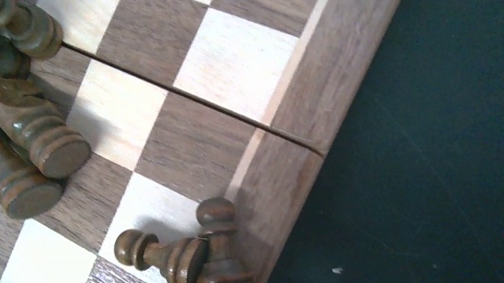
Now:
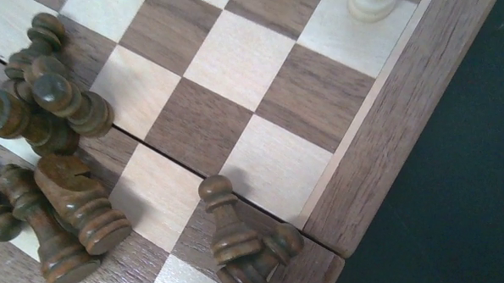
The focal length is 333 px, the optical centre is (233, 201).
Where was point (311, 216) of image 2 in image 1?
[279, 109]
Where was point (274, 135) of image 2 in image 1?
[232, 28]
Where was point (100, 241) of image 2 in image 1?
[50, 156]
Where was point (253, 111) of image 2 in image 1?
[208, 4]
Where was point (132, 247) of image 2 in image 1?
[95, 171]
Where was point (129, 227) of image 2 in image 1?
[85, 145]
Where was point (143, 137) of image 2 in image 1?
[94, 51]
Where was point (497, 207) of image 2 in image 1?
[500, 89]
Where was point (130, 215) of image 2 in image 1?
[88, 136]
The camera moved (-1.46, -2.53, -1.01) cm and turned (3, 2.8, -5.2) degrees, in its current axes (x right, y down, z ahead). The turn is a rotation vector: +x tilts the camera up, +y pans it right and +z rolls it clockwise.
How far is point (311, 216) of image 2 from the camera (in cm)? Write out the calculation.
In image 1: (279, 109)
Lens distortion: small
With the camera's turn undone = (279, 109) rotated by (-3, -2.8, 5.2) degrees = (269, 132)
Disparity in y = 132 - 216 = -84 px
Pixels from centre = 132 - 201 = -69 px
Depth = (focal length × move down - pixels from centre × move ahead) / disparity = (333 × (-2.53) - (-69) × (-1.01)) / (-84) = (-842.49 - 69.69) / (-84) = -912.18 / (-84) = 10.9 cm
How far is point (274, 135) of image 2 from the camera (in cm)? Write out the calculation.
In image 1: (232, 28)
Lens distortion: small
With the camera's turn undone = (232, 28) rotated by (-3, -2.8, 5.2) degrees = (230, 49)
Disparity in y = 49 - 135 = -86 px
Pixels from centre = 49 - 201 = -152 px
Depth = (focal length × move down - pixels from centre × move ahead) / disparity = (333 × (-2.53) - (-152) × (-1.01)) / (-86) = (-842.49 - 153.52) / (-86) = -996.01 / (-86) = 11.6 cm
